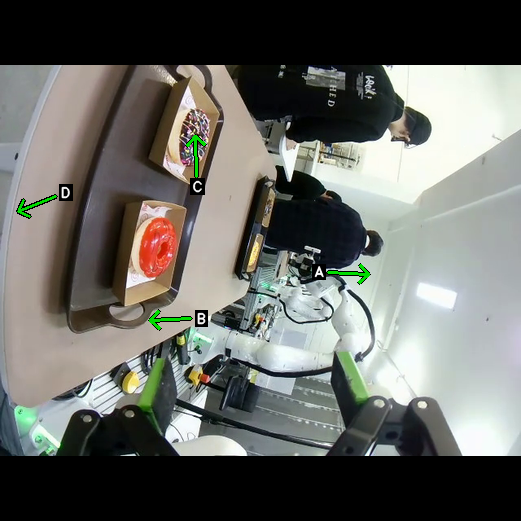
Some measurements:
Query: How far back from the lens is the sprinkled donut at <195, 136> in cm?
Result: approximately 41.7 cm
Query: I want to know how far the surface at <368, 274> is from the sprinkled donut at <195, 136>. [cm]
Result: approximately 520.5 cm
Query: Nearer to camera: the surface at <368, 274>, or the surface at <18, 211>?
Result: the surface at <18, 211>
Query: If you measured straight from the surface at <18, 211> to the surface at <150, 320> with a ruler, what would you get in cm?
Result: approximately 35.1 cm
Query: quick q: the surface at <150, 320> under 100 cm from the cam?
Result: yes
